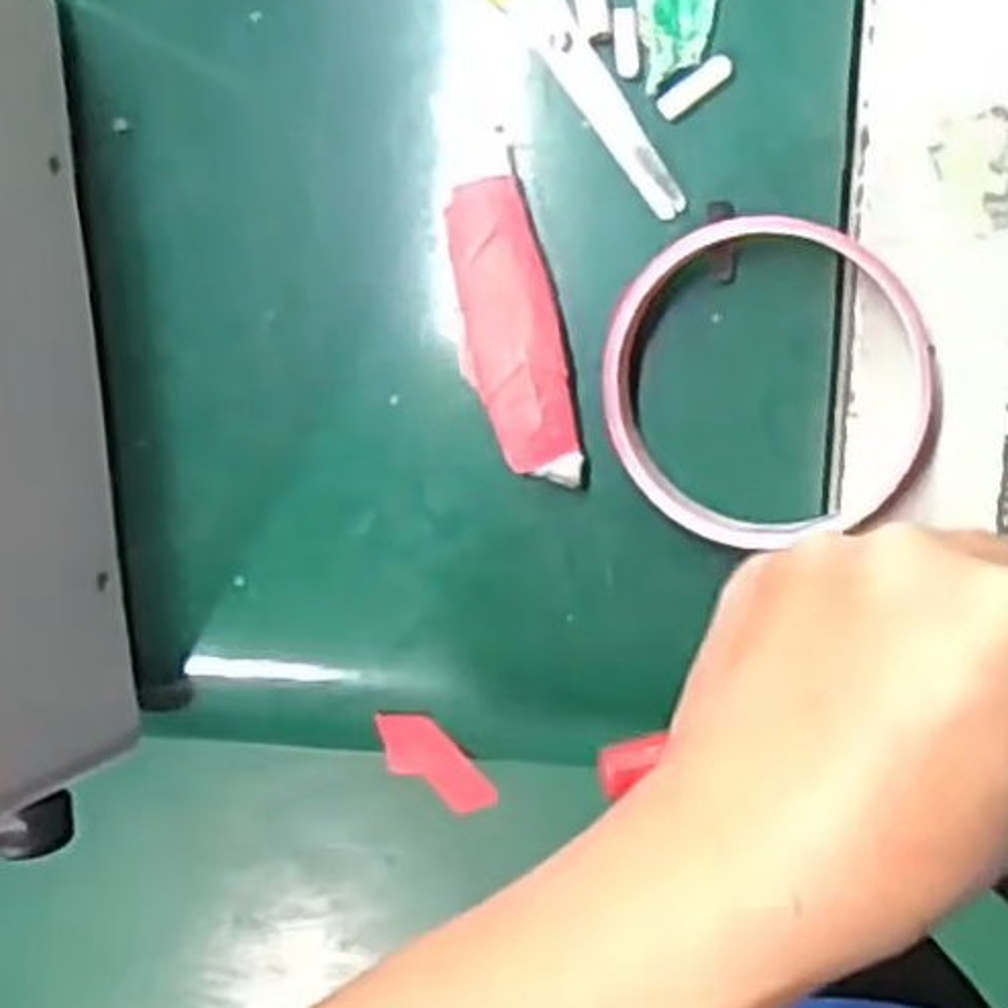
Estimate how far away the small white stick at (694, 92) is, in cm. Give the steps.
Edges: (659, 114), (731, 60)
Real size ~ 2.3 cm
Size in the image = sqrt((731 - 659)**2 + (114 - 60)**2) = 90 px
Focal length ~ 1350 px
Distance from the camera = focal length * real size / size in the image = 1350 * 2.3 / 90 = 34.5 cm
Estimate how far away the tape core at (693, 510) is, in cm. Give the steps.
Edges: (599, 384), (940, 384)
Real size ~ 8.9 cm
Size in the image = 940 - 599 = 341 px
Distance from the camera = focal length * real size / size in the image = 1350 * 8.9 / 341 = 35.2 cm
